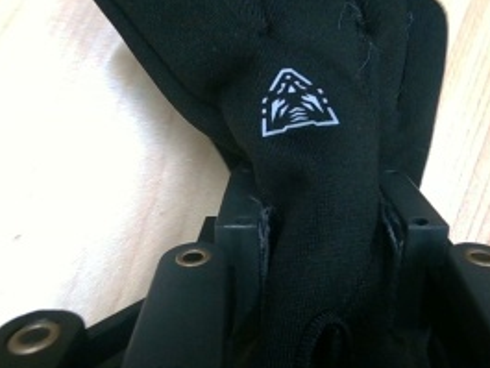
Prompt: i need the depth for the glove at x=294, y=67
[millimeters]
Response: 90 mm

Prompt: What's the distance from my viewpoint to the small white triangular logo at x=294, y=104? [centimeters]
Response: 8.8 cm

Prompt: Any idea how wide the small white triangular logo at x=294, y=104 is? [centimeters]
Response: 1.4 cm

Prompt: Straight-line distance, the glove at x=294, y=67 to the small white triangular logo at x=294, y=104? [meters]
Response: 0.009 m

